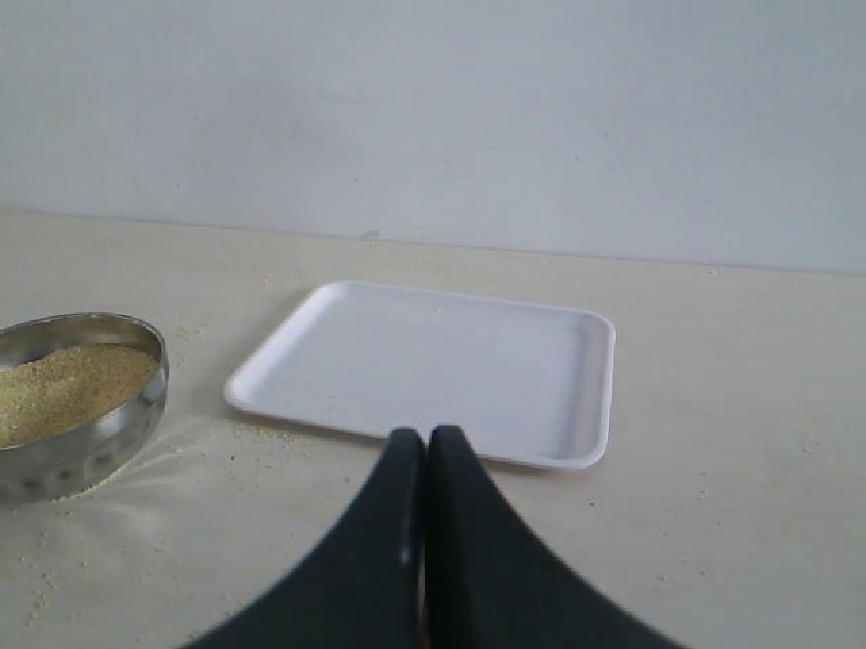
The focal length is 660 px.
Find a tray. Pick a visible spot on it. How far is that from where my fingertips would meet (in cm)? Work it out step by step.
Where the fingertips would meet: at (427, 473), depth ≈ 12.0 cm
Tray: at (368, 358), depth ≈ 52.2 cm
Ahead = object depth - fingertip depth = 52.2 - 12.0 = 40.2 cm
Right of the fingertips ≈ -4.8 cm
Down from the fingertips ≈ 1.7 cm
Straight-line distance = √(ahead² + right² + down²) = √(40.2² + (-4.8)² + 1.7²) = 40.5 cm
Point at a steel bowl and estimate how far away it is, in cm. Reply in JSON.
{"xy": [68, 463], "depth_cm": 35.6}
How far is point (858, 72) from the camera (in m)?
0.55
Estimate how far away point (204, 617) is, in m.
0.33
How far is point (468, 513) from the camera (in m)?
0.09
